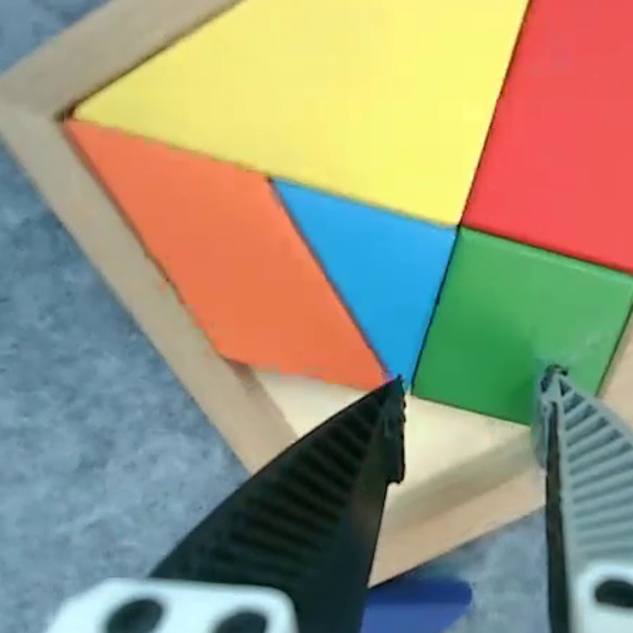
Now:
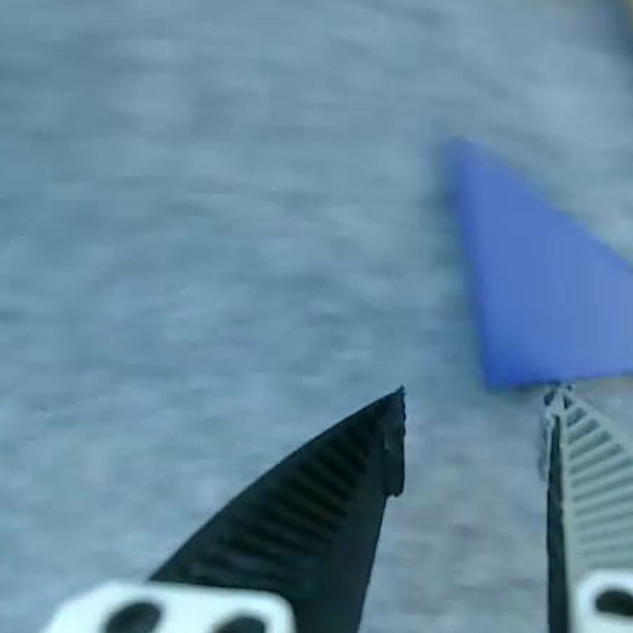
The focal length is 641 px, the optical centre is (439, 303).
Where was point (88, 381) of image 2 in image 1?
out of view
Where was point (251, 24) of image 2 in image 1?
out of view
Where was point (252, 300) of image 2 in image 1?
out of view
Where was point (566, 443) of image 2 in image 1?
on the gripper
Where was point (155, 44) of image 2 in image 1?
out of view
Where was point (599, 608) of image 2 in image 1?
on the gripper
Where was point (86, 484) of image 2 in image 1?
out of view
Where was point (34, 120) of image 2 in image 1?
out of view
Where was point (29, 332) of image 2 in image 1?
out of view
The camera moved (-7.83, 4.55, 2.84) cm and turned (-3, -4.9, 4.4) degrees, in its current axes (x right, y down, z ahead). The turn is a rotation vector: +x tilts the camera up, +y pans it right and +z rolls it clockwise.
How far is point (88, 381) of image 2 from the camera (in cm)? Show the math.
Same point in image 1: out of view, so can't triangulate
Estimated depth ≈ 13.5 cm
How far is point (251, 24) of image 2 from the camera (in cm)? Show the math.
Same point in image 1: out of view, so can't triangulate
Estimated depth ≈ 10.7 cm
